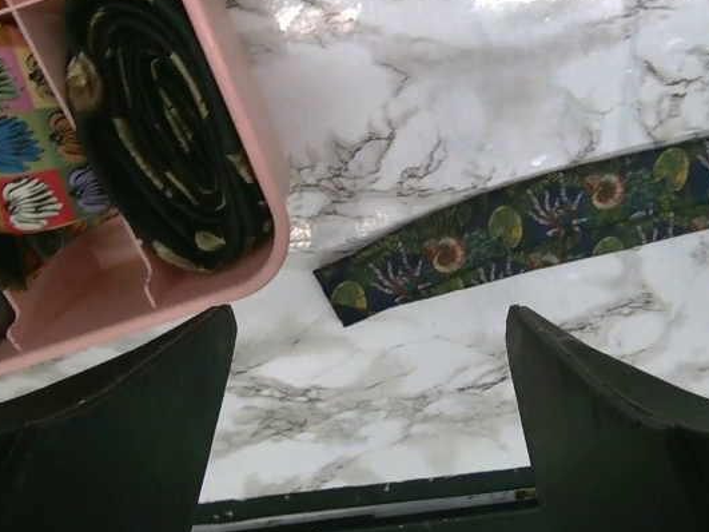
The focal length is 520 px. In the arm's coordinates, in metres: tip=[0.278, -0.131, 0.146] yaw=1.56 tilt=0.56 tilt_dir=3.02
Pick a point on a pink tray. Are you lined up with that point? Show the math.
Pink tray: pixel (246, 127)
Spot straight below the gripper: (360, 209)
Offset right in the picture ≈ -0.039 m
Offset up in the picture ≈ 0.050 m
Picture right, in the arm's axes = (cos(yaw), sin(yaw)) = (cos(1.56), sin(1.56)) = (0.011, 1.000)
Picture up, in the arm's axes = (-sin(yaw), cos(yaw)) = (-1.000, 0.011)
Move = offset right · picture right + offset up · picture up = -0.039 · (0.011, 1.000) + 0.050 · (-1.000, 0.011) = (-0.050, -0.038) m
Target = tip + move = (0.278, -0.131) + (-0.050, -0.038) = (0.228, -0.169) m
Length of the move = √((-0.050)² + (-0.038)²) = 0.063 m
Lined up (within 0.02 m)? 0.063 ≥ 0.02, so no
